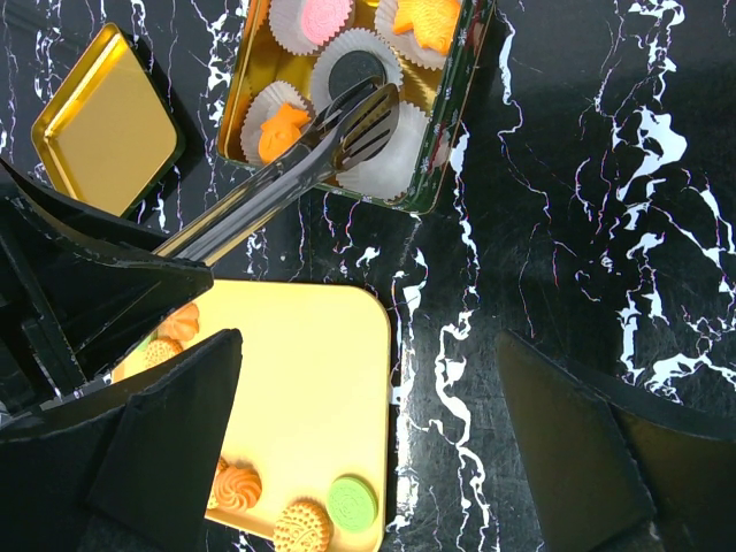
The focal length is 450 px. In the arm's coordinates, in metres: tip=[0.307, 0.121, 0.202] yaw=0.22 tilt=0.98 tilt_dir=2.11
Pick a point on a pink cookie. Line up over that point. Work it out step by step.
Pink cookie: pixel (323, 23)
Spot straight below the gripper: (483, 316)
Error right in the image ≈ -0.112 m
Error up in the image ≈ 0.228 m
Image right, in the arm's axes = (cos(yaw), sin(yaw)) = (cos(0.22), sin(0.22)) = (0.976, 0.218)
Image up, in the arm's axes = (-sin(yaw), cos(yaw)) = (-0.218, 0.976)
Move = error right × image right + error up × image up = -0.112 × (0.976, 0.218) + 0.228 × (-0.218, 0.976) = (-0.159, 0.198) m
Goal = tip + move = (0.307, 0.121) + (-0.159, 0.198) = (0.148, 0.319) m
Distance to move = √((-0.159)² + 0.198²) = 0.254 m
Lined up already (within 0.02 m)? 0.254 ≥ 0.02, so no
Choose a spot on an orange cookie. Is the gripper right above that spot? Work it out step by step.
Orange cookie: pixel (303, 526)
Spot straight below the gripper: (483, 316)
Error right in the image ≈ -0.145 m
Error up in the image ≈ -0.172 m
Image right, in the arm's axes = (cos(yaw), sin(yaw)) = (cos(0.22), sin(0.22)) = (0.976, 0.218)
Image up, in the arm's axes = (-sin(yaw), cos(yaw)) = (-0.218, 0.976)
Move = error right × image right + error up × image up = -0.145 × (0.976, 0.218) + (-0.172) × (-0.218, 0.976) = (-0.104, -0.199) m
Goal = tip + move = (0.307, 0.121) + (-0.104, -0.199) = (0.203, -0.078) m
Distance to move = √((-0.104)² + (-0.199)²) = 0.225 m
Lined up (within 0.02 m)? 0.225 ≥ 0.02, so no
